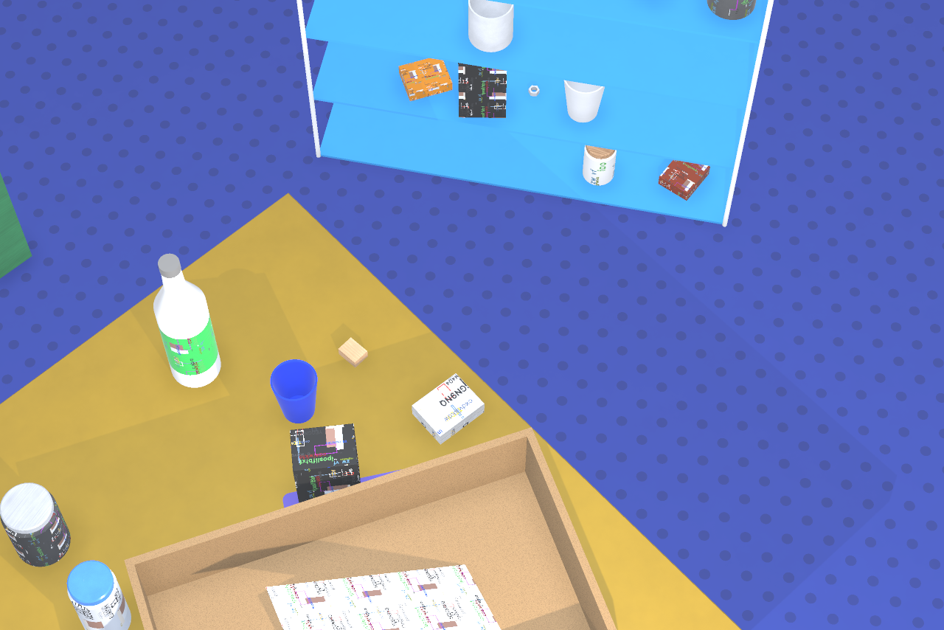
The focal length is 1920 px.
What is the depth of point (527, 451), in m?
2.769
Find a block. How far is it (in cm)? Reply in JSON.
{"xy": [352, 352], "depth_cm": 292.7}
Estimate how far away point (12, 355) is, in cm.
379.2
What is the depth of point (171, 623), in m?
2.724
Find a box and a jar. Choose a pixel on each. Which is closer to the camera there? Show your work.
Box: at (448, 409), depth ~ 286.4 cm
Jar: at (97, 597), depth ~ 258.6 cm
Comparison: 258.6 < 286.4
Answer: jar
